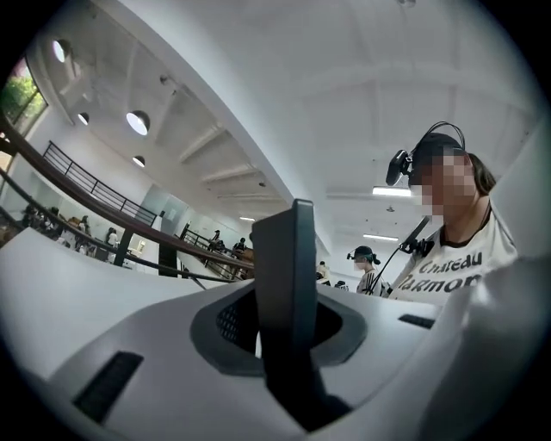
the spot at <274, 201> depth (from camera) (m): 4.60
distance from camera to the spot at <170, 151> (m): 3.72
the spot at <366, 200> camera distance (m): 2.98
depth reading for the spot at <232, 192> (m): 5.20
